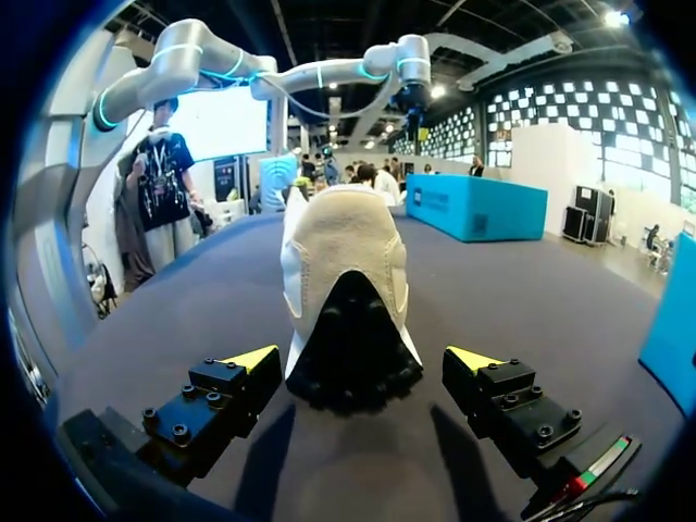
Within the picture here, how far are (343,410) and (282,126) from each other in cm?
642.3

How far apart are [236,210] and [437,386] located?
5.09 metres

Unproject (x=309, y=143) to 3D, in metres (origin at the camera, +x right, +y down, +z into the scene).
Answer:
(-1.714, -3.968, 6.396)

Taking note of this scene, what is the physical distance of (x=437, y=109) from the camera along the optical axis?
18.717ft

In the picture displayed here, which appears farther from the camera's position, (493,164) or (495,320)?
(493,164)

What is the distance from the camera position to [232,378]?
66 mm

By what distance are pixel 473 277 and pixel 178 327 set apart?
37.3cm

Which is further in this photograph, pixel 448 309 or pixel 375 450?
pixel 448 309

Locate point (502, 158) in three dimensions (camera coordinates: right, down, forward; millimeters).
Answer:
(3795, -2964, 4854)

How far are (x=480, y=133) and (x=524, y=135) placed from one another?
152.4 cm

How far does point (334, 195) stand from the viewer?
99mm

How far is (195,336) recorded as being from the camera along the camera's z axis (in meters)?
0.17

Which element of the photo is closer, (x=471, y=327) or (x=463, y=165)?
(x=471, y=327)

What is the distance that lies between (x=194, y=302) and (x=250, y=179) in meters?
5.30

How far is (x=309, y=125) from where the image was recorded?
6110 mm

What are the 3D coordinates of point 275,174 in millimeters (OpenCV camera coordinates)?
(-1222, -1298, 2850)

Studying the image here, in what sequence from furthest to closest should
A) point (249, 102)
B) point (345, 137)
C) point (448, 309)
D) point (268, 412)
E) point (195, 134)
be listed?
point (345, 137), point (249, 102), point (195, 134), point (448, 309), point (268, 412)

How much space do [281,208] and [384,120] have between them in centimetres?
551.2

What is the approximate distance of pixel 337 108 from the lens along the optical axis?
5.64 m

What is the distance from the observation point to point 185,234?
1.18 m

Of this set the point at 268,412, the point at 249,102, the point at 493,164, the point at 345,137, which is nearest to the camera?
the point at 268,412

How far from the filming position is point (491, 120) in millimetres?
4789

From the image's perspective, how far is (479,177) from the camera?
0.40 meters
